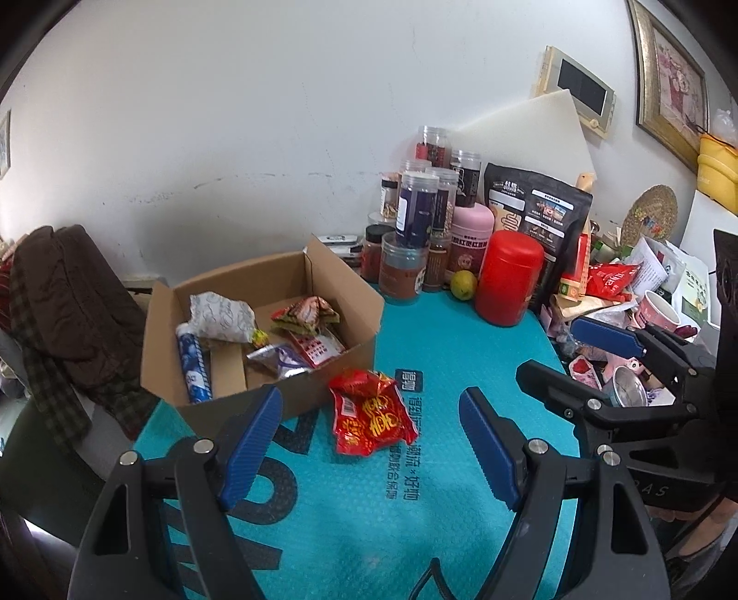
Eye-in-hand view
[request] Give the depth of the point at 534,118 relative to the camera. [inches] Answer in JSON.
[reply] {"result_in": 16.5}
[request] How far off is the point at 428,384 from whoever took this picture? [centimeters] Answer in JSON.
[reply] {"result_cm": 36.2}
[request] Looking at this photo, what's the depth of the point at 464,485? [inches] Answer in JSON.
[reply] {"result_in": 9.8}
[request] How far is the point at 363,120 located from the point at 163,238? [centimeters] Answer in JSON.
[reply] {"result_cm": 63.0}
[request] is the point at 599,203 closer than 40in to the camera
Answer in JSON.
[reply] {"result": true}
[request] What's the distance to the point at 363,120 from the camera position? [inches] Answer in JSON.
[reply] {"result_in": 19.0}
